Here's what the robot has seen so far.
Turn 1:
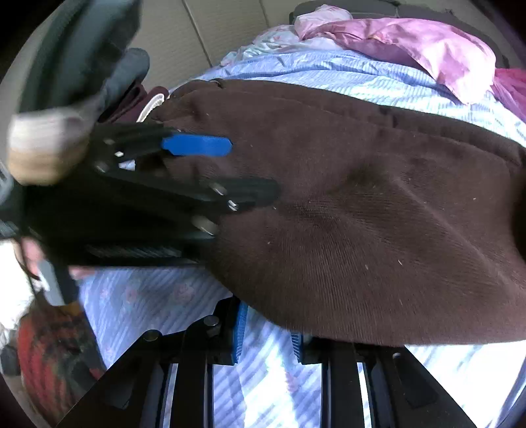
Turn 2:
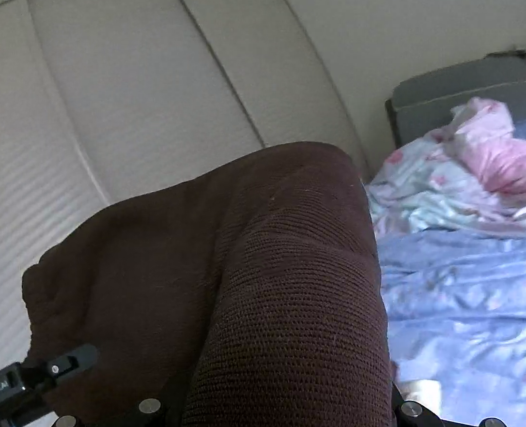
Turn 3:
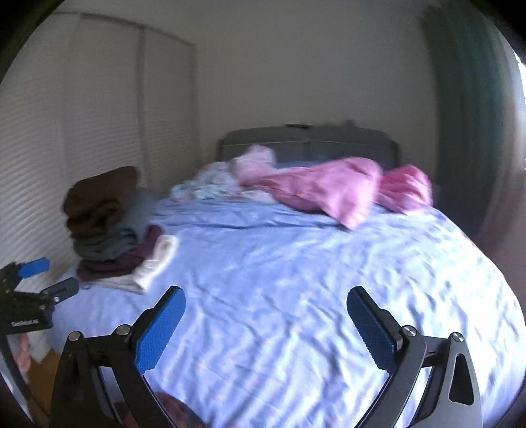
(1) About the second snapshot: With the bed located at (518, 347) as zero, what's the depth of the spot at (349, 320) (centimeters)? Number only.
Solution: -18.9
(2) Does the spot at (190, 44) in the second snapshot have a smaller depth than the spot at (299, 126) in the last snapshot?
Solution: yep
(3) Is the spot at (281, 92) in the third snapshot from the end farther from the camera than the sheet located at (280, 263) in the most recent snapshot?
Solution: nope
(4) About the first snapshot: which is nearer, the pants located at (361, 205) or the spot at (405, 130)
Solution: pants located at (361, 205)
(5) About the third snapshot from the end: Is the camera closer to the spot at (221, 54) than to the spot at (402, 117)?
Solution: nope
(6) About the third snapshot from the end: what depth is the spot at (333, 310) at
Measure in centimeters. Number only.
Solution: 7.2
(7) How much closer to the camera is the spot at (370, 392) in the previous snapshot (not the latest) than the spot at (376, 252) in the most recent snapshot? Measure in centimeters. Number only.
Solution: 47.7
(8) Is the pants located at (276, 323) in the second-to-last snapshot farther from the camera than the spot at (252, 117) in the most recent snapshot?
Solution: nope
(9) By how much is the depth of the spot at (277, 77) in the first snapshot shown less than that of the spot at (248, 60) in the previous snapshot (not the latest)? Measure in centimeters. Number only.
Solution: 125.1
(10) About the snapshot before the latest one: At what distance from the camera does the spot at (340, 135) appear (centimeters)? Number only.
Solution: 202.4
